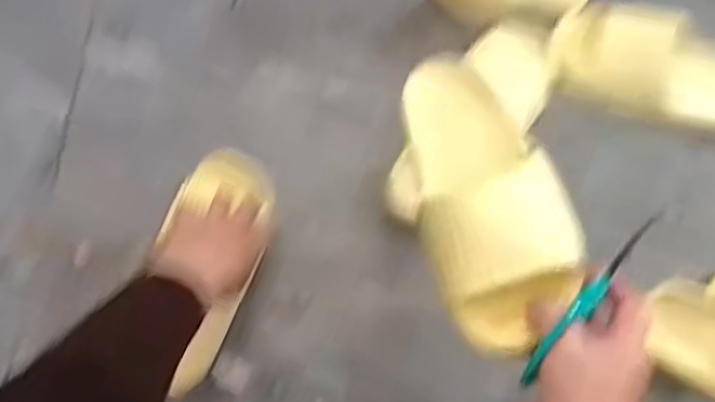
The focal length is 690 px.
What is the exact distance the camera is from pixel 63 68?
791 mm

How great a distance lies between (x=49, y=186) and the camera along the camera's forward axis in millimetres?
750

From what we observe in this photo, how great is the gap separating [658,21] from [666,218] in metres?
0.21

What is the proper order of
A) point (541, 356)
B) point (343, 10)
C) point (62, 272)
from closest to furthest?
point (541, 356) < point (62, 272) < point (343, 10)

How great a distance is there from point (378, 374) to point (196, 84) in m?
0.38

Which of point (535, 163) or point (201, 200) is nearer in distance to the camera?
point (535, 163)

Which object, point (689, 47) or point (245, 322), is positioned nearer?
point (245, 322)

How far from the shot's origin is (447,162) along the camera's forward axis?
492 millimetres

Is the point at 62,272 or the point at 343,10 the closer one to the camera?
the point at 62,272

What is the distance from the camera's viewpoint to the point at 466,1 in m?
0.76

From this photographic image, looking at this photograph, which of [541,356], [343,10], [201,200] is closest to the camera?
[541,356]

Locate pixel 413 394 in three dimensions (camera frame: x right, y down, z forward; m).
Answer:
(0.057, 0.197, 0.704)

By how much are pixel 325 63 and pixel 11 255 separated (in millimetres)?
397

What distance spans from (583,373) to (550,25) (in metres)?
0.48

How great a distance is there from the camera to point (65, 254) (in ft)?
2.36

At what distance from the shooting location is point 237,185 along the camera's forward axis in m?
0.68

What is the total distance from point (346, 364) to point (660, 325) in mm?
334

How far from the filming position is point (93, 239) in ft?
2.40

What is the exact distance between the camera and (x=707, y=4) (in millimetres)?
828

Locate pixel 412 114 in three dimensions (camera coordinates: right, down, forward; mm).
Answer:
(42, -67, 530)

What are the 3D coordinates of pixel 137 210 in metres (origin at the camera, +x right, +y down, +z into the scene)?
(-0.240, 0.010, 0.748)

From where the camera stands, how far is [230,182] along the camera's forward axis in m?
0.68
